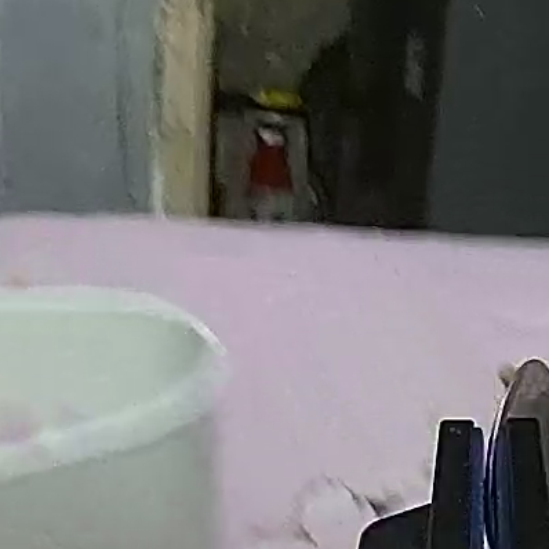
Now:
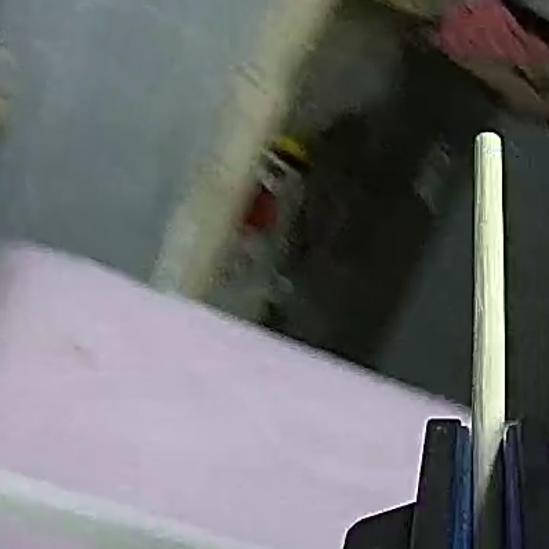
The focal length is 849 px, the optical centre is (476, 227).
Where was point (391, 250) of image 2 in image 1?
[400, 155]
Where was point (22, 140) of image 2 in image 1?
out of view
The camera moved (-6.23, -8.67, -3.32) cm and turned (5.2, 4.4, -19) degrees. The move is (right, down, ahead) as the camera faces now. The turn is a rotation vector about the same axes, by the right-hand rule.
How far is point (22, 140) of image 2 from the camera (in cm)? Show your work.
Same point in image 1: out of view, so can't triangulate
Depth by eye ≈ 71.9 cm
